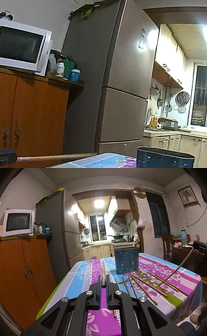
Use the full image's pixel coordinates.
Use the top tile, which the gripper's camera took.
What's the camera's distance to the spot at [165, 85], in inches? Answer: 139.2 in
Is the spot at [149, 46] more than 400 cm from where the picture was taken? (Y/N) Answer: N
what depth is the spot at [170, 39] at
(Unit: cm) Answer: 270.7 cm
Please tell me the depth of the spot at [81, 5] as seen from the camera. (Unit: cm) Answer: 177.1 cm
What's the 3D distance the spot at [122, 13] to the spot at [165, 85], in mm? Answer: 2569 mm
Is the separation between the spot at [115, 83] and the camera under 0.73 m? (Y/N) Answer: N
